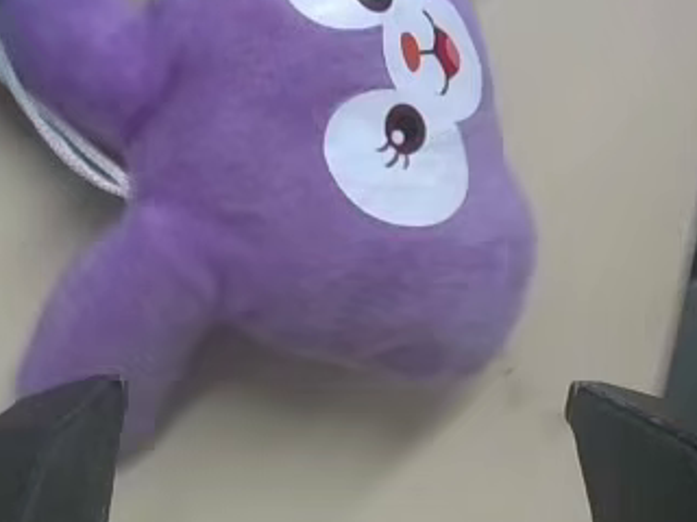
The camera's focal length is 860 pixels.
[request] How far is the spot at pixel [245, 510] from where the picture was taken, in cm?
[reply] 14.5cm
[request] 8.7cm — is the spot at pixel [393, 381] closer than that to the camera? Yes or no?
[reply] No
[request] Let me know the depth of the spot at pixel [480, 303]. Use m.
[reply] 0.151m
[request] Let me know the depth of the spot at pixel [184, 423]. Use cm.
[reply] 14.8cm
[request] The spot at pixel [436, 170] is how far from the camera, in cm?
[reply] 15.0cm
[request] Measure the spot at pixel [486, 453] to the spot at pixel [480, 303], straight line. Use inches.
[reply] 1.2in
